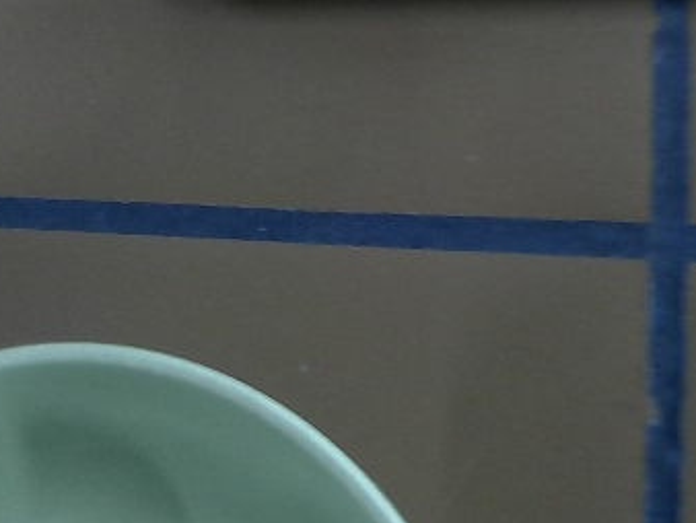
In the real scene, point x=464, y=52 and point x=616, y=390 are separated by 10.2 centimeters, point to point.
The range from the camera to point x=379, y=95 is 27.3 centimeters.
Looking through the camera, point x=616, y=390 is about 24.6 centimeters away.
